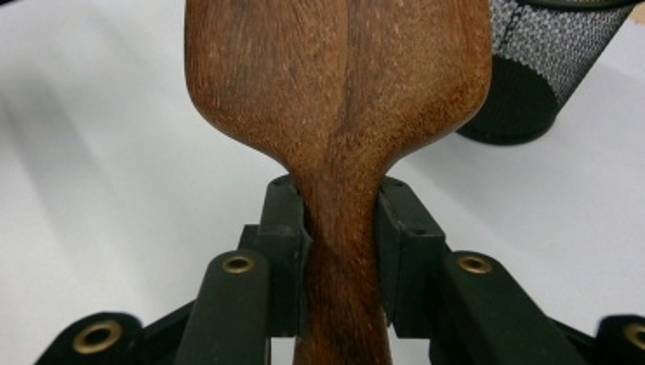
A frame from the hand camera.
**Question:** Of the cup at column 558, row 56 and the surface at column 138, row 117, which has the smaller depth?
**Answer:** The cup at column 558, row 56 is closer.

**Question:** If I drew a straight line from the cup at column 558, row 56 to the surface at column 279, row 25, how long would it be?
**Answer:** Somewhere around 17.3 centimeters.

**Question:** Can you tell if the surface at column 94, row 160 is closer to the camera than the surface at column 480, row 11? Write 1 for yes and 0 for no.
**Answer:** 0

